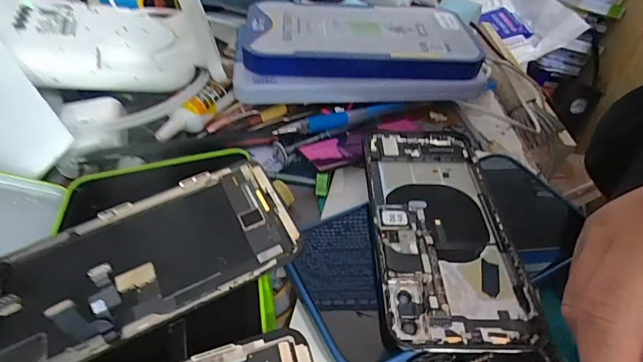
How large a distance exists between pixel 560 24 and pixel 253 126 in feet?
2.619

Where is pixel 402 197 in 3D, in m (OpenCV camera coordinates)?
(0.047, 0.010, 0.229)

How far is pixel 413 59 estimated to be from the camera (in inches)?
11.13

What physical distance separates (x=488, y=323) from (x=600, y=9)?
934mm

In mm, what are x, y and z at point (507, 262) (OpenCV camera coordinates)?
(93, 41, 199)

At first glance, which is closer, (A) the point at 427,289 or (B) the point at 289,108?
(A) the point at 427,289

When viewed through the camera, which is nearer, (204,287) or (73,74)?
(204,287)

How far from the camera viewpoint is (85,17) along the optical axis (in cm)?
28.2

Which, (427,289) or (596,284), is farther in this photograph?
(427,289)

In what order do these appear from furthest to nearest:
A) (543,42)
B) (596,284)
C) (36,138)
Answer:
(543,42), (36,138), (596,284)

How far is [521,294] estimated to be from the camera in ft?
0.609

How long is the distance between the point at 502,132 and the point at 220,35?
260mm

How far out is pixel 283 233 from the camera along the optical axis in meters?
0.175

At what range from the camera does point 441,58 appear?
0.932 feet

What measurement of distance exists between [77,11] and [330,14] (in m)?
0.191

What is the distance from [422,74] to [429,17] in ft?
0.239

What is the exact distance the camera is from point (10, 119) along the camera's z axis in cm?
22.3

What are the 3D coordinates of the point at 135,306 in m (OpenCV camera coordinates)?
(-0.075, 0.051, 0.156)

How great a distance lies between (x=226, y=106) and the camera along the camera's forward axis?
30.1 centimetres

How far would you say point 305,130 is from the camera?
271 mm

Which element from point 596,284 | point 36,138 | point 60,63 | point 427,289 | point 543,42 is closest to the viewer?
point 596,284

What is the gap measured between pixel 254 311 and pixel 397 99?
0.646 feet

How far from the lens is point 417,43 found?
29.6 centimetres
